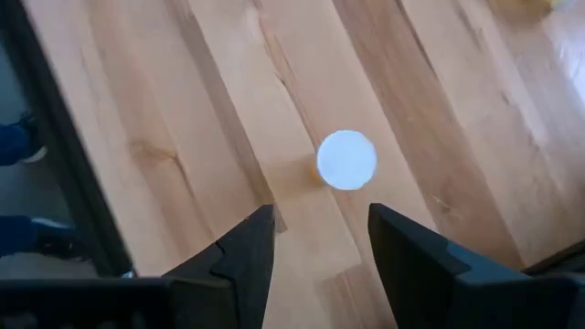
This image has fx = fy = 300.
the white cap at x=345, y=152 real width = 3 cm
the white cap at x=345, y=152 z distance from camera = 13 cm
